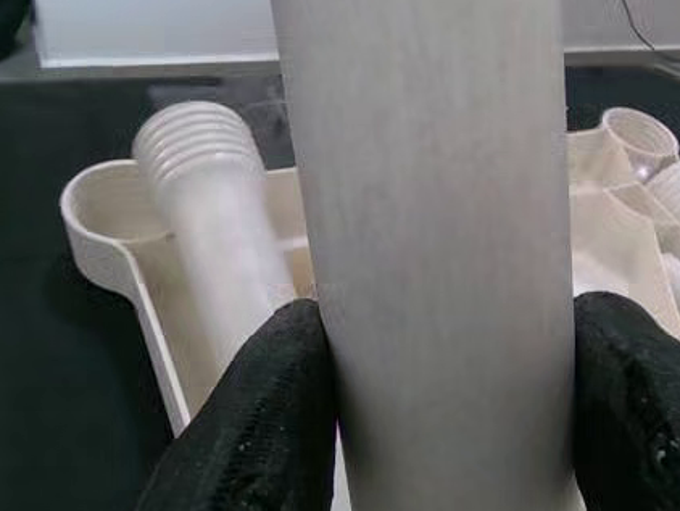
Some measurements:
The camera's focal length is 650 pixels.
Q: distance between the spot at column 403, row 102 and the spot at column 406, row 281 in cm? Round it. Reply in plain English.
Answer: Approximately 2 centimeters.
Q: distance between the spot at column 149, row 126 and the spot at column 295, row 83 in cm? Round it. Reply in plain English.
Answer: Approximately 21 centimeters.
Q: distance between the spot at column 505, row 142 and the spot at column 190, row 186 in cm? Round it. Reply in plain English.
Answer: Approximately 20 centimeters.
